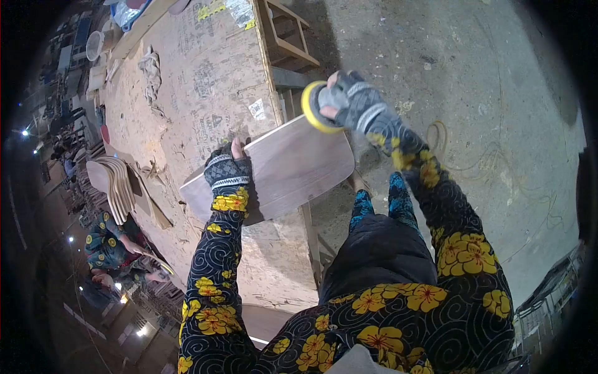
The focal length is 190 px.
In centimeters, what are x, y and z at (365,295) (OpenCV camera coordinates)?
(10.9, 16.3, 27.1)

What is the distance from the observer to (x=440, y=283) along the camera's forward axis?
184 mm

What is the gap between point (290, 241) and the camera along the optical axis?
0.521 m

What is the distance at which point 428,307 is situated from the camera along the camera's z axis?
0.524 feet

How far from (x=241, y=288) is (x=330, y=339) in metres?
0.679

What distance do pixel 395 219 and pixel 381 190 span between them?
1.661 ft

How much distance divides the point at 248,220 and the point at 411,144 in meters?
0.397

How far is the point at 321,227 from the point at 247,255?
2.970 feet

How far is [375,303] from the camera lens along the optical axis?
234mm

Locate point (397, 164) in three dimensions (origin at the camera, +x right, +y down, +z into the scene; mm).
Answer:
(172, -55, 301)

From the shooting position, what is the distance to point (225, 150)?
0.355m

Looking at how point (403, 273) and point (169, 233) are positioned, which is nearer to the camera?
point (403, 273)

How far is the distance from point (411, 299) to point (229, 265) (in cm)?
31.7

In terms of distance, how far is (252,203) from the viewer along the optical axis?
43.4cm

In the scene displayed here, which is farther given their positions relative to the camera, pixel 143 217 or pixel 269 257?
pixel 143 217

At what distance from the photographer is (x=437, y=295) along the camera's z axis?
16.6 centimetres

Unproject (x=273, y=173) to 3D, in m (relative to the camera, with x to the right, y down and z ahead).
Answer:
(-0.054, -0.047, 0.401)

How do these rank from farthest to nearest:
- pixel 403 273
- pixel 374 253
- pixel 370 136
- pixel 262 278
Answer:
pixel 262 278
pixel 374 253
pixel 403 273
pixel 370 136

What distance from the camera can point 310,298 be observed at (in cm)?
65.0

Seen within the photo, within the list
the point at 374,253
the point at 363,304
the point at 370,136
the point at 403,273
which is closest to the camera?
the point at 363,304

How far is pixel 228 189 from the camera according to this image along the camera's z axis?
14.45 inches

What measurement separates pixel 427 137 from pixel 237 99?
3.486 feet

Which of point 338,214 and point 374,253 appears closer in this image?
point 374,253
